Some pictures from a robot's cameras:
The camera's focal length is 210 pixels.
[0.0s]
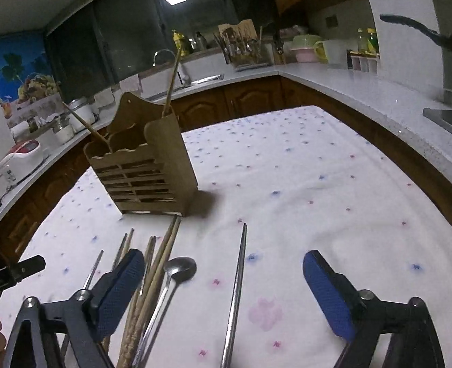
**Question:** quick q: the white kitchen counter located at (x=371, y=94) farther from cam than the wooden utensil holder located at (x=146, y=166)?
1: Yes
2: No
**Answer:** 1

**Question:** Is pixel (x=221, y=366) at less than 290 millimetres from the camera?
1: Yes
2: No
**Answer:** 1

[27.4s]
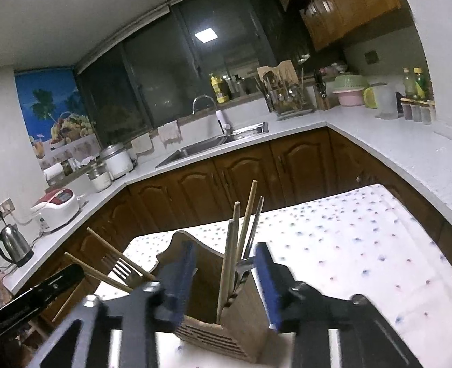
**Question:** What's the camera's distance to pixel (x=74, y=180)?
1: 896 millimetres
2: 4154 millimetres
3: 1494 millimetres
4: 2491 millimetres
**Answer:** 3

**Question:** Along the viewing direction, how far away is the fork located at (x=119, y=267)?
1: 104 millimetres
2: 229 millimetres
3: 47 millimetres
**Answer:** 2

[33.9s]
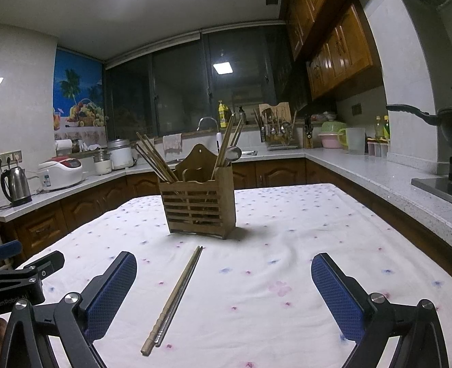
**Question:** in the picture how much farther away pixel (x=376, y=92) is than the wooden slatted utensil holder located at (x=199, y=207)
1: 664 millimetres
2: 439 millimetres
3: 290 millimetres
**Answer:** 1

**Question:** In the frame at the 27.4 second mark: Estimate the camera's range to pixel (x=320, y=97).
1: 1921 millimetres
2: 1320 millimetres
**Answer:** 2

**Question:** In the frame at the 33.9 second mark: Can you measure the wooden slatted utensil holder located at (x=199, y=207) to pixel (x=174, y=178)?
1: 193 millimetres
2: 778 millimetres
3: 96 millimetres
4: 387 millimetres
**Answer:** 3

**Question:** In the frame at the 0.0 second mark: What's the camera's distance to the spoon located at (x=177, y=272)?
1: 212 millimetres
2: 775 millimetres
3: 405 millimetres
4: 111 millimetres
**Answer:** 1

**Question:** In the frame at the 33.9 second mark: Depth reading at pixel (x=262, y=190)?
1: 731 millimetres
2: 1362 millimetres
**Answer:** 1

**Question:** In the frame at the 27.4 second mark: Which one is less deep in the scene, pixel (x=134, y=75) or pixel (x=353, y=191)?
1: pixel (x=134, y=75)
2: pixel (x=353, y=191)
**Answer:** 2

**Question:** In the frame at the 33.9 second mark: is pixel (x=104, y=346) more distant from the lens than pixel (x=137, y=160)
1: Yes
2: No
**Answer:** 2

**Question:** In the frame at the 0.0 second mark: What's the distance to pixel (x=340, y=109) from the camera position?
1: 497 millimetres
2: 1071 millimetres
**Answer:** 1

